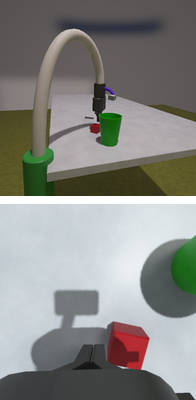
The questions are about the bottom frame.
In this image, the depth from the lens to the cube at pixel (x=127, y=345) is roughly 124 mm.
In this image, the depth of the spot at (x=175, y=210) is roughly 135 mm.
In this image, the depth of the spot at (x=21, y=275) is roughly 162 mm.
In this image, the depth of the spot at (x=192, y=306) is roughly 148 mm.
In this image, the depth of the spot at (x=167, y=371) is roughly 162 mm.
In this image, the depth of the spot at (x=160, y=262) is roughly 144 mm.
